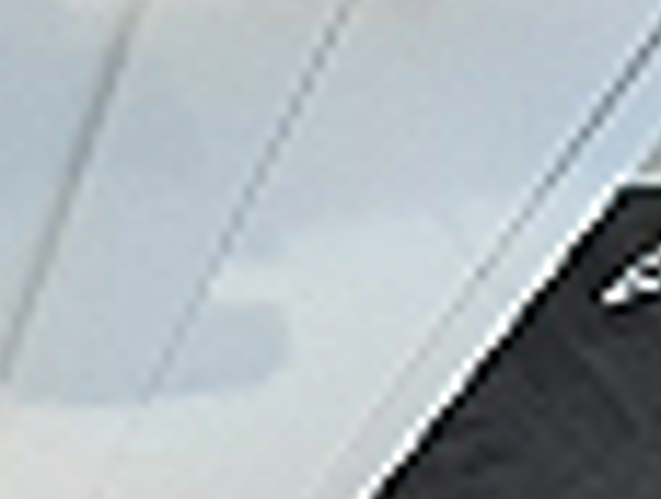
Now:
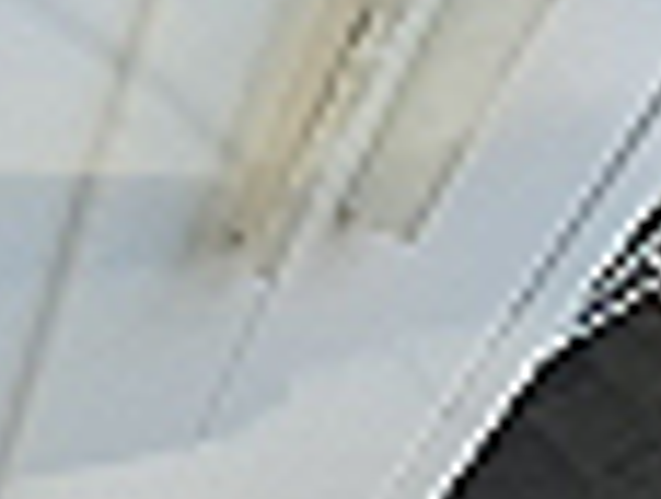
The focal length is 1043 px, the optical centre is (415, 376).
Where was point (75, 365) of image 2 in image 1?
[173, 21]
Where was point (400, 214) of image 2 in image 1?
out of view
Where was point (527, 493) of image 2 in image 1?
[572, 423]
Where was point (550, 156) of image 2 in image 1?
out of view
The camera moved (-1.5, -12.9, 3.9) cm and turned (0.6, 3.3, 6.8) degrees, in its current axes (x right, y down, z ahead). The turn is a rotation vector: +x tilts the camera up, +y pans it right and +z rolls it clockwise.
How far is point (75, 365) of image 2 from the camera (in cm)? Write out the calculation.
In image 1: (173, 21)
Lens distortion: small
Without the rotation = (173, 21) rotated by (-0.6, -3.3, -6.8) degrees = (69, 63)
Parallax in y = 63 − 365 = -302 px
Pixels from centre = 63 − 376 = -313 px
Depth = (focal length × move down − pixels from centre × move ahead) / parallax = (1043 × (-12.9) − (-313) × 3.9) / (-302) = (-13454.7 − (-1220.7)) / (-302) = -12234 / (-302) = 40.5 cm
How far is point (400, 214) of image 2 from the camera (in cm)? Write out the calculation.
In image 1: out of view, so can't triangulate
Depth ≈ 43.4 cm
